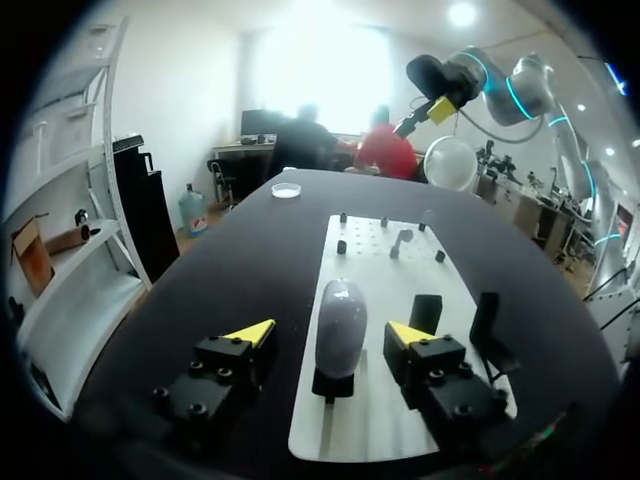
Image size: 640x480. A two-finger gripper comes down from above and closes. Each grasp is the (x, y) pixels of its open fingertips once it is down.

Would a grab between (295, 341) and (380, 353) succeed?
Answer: Yes

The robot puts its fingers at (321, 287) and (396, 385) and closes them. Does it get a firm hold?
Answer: Yes

